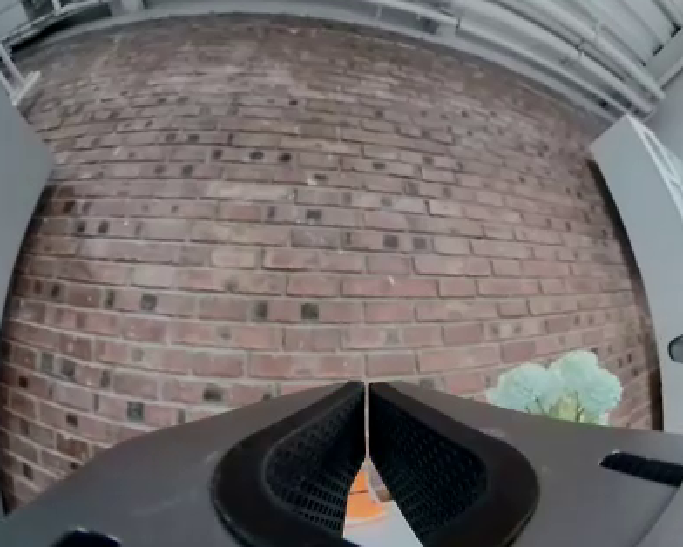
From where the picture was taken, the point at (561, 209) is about 0.790 m away.
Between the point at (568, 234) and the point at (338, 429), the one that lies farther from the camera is the point at (568, 234).
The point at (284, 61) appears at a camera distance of 0.799 m.
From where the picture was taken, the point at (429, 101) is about 0.840 m away.
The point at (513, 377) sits 0.260 m from the camera.
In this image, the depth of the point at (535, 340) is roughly 0.618 m.
